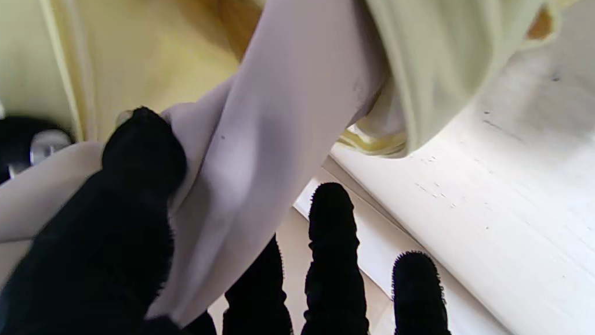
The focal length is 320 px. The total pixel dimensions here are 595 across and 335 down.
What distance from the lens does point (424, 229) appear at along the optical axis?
35.2 cm

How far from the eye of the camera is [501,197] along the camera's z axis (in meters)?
0.196

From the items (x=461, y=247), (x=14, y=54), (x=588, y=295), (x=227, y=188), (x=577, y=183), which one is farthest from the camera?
(x=461, y=247)

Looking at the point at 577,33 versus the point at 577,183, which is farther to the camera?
the point at 577,183

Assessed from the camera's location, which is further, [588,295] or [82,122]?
[588,295]

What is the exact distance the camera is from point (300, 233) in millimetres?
414

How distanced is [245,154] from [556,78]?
11.2 cm

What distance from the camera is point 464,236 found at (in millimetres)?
279

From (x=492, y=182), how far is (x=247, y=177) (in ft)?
0.541

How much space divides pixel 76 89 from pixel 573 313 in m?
0.315

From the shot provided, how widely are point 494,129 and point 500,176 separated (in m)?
0.036

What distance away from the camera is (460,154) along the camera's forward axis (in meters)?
0.202

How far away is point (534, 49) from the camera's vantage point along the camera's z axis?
117 millimetres

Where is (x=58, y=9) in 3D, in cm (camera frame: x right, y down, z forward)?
(-8.7, -5.7, 11.0)

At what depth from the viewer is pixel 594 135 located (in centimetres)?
12.0

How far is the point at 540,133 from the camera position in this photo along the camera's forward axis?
14.0 cm

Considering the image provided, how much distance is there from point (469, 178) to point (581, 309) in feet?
0.343

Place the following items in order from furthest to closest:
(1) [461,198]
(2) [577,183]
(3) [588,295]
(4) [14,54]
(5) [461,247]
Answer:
(5) [461,247], (1) [461,198], (3) [588,295], (2) [577,183], (4) [14,54]

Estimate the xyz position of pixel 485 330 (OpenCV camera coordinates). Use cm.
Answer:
(20.1, 17.5, 34.6)

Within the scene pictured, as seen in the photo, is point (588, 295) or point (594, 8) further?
point (588, 295)

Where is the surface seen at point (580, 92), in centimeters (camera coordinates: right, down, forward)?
(9.5, -2.5, 11.4)

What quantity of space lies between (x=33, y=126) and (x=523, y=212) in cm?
24.6

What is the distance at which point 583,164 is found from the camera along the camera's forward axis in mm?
132
